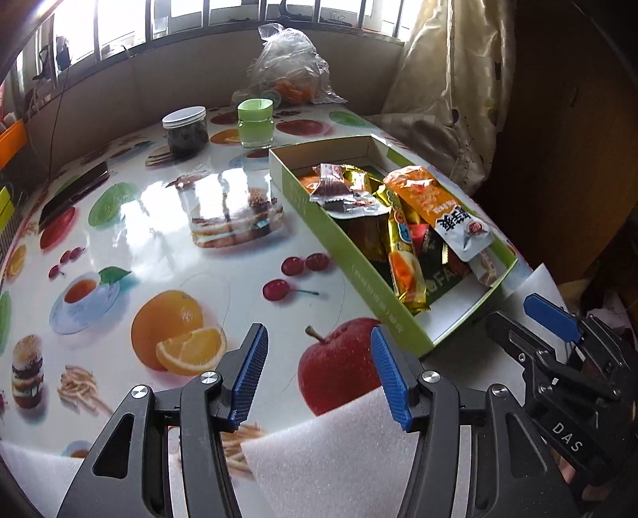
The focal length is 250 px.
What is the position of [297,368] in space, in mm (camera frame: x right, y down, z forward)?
(-13, 66, 151)

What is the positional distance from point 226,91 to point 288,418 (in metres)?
0.652

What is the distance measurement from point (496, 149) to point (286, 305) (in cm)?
77.9

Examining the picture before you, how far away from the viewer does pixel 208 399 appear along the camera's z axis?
0.066 m

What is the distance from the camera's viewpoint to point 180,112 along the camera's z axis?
0.285 metres

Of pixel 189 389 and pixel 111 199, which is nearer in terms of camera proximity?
pixel 189 389

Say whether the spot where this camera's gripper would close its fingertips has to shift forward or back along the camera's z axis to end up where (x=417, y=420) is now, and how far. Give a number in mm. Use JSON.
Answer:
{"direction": "back", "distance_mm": 70}

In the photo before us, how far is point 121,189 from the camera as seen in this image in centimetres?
25.1

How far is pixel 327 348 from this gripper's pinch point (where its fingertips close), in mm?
37

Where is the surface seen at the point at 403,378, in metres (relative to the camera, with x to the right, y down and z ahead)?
(0.030, 0.039, 0.076)

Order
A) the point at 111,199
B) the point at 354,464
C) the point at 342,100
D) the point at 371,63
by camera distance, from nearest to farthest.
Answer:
the point at 354,464 → the point at 111,199 → the point at 342,100 → the point at 371,63

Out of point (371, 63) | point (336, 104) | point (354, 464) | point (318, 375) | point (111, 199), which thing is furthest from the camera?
point (371, 63)

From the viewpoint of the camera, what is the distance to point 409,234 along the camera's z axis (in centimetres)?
18.8

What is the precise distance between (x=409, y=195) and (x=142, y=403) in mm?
246

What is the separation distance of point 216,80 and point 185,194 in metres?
0.418

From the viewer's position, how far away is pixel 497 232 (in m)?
0.255

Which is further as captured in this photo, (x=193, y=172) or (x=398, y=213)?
(x=193, y=172)

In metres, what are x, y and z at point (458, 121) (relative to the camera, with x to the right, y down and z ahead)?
(0.370, -0.383, 0.480)

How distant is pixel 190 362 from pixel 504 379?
0.799ft

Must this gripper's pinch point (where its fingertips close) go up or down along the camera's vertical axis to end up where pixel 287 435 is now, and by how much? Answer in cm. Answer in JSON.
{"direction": "down", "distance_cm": 6.3}

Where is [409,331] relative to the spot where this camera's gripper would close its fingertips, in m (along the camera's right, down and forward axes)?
(0.059, 0.006, 0.015)

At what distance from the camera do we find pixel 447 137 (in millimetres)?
546

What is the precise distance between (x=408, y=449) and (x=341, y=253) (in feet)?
0.497

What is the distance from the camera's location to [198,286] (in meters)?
0.179

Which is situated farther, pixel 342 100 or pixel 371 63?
pixel 371 63

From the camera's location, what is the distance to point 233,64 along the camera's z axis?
414 mm

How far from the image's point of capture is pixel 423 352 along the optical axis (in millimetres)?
138
